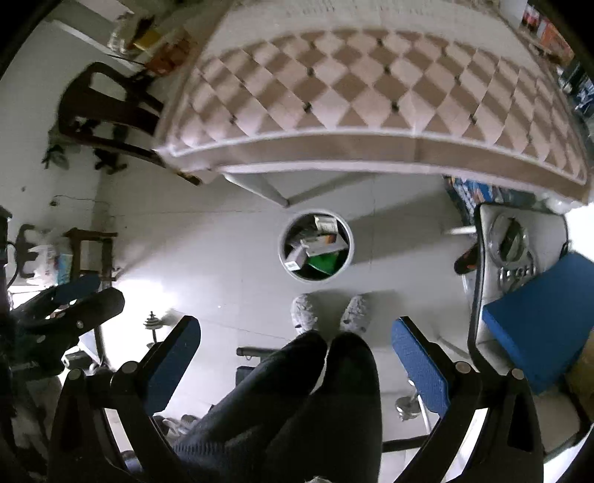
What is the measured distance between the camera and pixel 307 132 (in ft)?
0.86

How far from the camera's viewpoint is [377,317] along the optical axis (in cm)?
89.1

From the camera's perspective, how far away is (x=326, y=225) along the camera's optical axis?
722 millimetres

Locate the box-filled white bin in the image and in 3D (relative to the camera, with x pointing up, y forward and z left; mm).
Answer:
(314, 249), at (5, 697, -60)

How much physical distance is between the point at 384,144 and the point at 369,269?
720 millimetres

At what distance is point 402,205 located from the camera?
2.903 ft

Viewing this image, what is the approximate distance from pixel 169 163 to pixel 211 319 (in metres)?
0.94

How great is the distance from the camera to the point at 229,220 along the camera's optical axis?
1.11 m

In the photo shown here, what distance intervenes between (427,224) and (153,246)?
152.9cm

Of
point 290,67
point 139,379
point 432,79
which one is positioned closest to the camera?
point 139,379

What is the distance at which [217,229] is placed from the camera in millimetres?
1128

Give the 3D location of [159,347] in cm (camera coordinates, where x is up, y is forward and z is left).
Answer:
(-4.3, 8.3, 6.1)

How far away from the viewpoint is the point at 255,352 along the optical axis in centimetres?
101.0

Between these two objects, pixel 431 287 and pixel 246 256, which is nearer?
pixel 431 287

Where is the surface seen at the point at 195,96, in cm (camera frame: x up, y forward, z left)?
(28.0, 31.4, 18.0)

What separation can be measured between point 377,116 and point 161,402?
0.32m

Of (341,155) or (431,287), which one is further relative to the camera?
(431,287)

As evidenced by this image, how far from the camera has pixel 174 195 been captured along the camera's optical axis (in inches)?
48.78
